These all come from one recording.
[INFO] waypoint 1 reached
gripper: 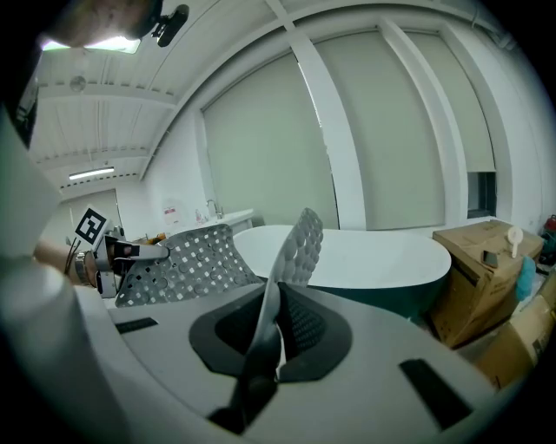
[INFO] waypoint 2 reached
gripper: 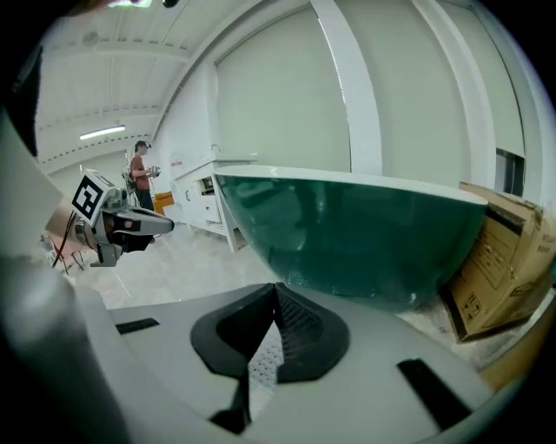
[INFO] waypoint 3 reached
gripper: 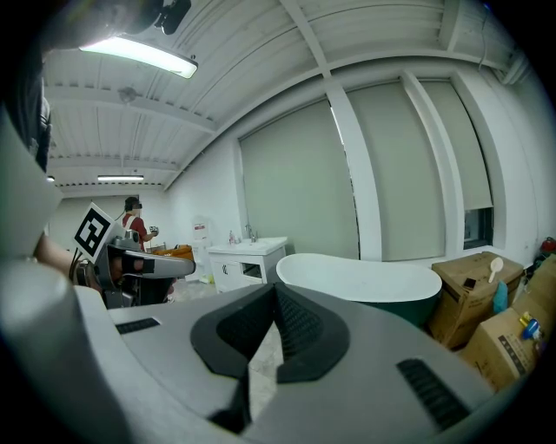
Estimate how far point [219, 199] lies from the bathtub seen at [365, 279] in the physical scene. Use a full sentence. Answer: The bathtub seen at [365, 279] and point [219, 199] sit about 230.5 cm from each other.
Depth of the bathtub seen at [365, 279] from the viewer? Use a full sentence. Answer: The bathtub seen at [365, 279] has a depth from the camera of 101.2 cm.
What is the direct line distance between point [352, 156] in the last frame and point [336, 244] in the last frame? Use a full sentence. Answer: The segment joining point [352, 156] in the last frame and point [336, 244] in the last frame has a length of 96.0 cm.
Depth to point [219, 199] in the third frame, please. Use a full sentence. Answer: Point [219, 199] in the third frame is at a depth of 215.1 cm.
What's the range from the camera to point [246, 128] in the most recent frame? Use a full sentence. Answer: The depth at point [246, 128] in the most recent frame is 179.1 cm.
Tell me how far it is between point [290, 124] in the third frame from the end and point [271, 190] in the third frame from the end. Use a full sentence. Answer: The distance of point [290, 124] in the third frame from the end from point [271, 190] in the third frame from the end is about 67.5 cm.
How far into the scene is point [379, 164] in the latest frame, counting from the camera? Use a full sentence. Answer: Measured from the camera, point [379, 164] in the latest frame is 110.7 cm away.
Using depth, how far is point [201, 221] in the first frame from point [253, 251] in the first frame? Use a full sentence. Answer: Point [201, 221] in the first frame and point [253, 251] in the first frame are 105.0 cm apart.
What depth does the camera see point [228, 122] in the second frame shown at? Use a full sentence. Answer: From the lens, point [228, 122] in the second frame shown is about 138.1 cm away.
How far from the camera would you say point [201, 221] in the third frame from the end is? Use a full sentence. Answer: The camera is separated from point [201, 221] in the third frame from the end by 157.9 cm.
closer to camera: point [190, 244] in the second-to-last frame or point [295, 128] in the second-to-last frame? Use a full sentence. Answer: When point [190, 244] in the second-to-last frame and point [295, 128] in the second-to-last frame are compared by distance to the camera, the closer is point [295, 128] in the second-to-last frame.
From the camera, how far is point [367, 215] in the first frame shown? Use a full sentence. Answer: The camera sees point [367, 215] in the first frame shown at a depth of 100.8 cm.
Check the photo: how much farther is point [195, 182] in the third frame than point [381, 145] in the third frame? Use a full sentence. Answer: Point [195, 182] in the third frame is farther from the camera than point [381, 145] in the third frame by 154.2 cm.
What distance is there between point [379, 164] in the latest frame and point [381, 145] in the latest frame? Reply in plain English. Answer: Straight-line distance, point [379, 164] in the latest frame to point [381, 145] in the latest frame: 22.5 cm.
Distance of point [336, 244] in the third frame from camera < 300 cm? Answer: Yes.
